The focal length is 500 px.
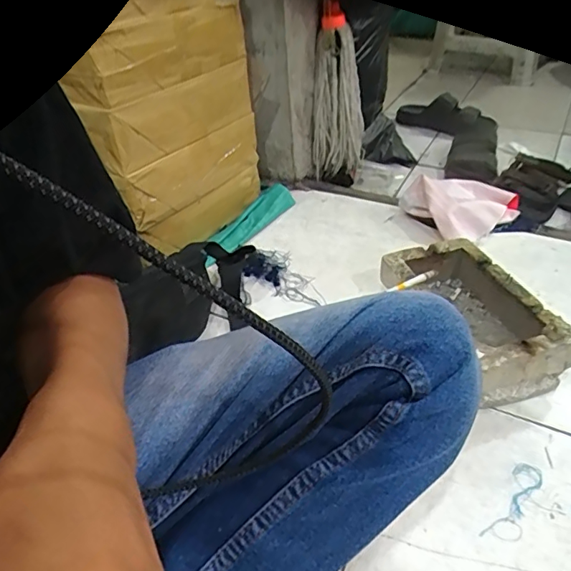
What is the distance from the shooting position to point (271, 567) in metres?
0.299

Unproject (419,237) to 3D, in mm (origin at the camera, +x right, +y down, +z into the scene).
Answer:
(216, -77, 811)

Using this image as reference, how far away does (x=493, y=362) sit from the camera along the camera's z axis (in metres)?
0.503

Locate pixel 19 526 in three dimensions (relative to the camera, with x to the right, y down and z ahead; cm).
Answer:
(-8.0, 7.3, 15.1)

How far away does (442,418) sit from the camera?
1.028ft

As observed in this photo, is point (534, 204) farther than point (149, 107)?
Yes

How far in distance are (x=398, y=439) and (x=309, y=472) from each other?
5.9cm

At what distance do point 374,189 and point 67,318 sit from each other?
92.7 centimetres

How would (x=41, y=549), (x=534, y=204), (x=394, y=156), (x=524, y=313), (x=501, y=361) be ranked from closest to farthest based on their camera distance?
(x=41, y=549) < (x=501, y=361) < (x=524, y=313) < (x=534, y=204) < (x=394, y=156)

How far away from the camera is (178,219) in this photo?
2.762ft

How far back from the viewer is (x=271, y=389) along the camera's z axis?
0.329m

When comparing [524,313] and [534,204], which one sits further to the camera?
[534,204]

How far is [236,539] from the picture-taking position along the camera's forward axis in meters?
0.300

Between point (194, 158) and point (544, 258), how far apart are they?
567 mm

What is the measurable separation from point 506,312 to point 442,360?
1.120 ft

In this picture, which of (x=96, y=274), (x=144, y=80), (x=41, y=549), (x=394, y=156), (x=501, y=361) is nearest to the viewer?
(x=41, y=549)

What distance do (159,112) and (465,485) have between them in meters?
0.585

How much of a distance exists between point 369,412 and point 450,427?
0.054 m

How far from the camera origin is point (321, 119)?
3.123 ft

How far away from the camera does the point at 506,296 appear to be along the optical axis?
0.606 metres

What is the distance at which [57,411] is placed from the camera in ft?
0.645

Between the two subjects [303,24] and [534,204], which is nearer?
[303,24]

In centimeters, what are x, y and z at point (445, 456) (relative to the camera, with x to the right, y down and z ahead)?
(10.4, 11.1, 32.6)
